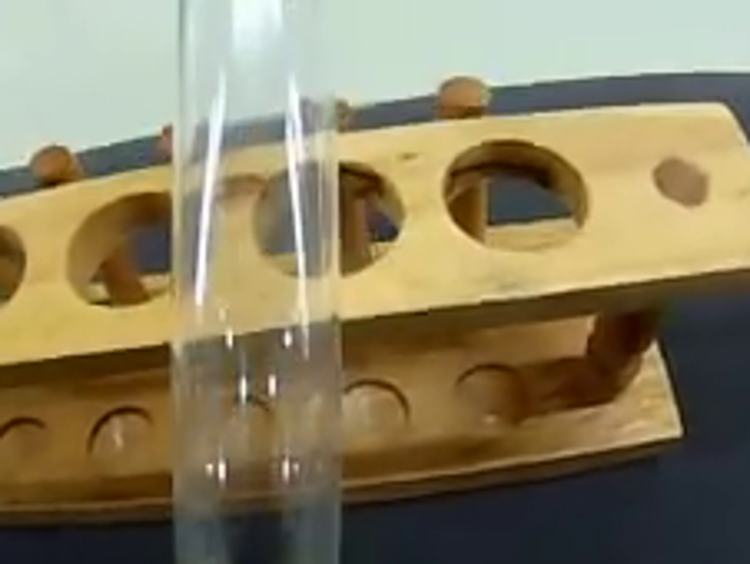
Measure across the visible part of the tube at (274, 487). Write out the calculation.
Physical span ≈ 2.4 cm
Edge pixels: (174, 487), (340, 487)
Apparent span = 340 − 174 = 166 px
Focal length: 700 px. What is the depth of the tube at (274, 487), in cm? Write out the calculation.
Distance from the camera = focal length × physical span / apparent span = 700 × 2.4 / 166 = 10.1 cm
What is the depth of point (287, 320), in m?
0.095
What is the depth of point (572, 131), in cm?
10.3
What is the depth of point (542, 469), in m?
0.155
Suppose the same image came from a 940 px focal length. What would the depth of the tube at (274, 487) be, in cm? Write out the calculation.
Distance from the camera = focal length × physical span / apparent span = 940 × 2.4 / 166 = 13.6 cm
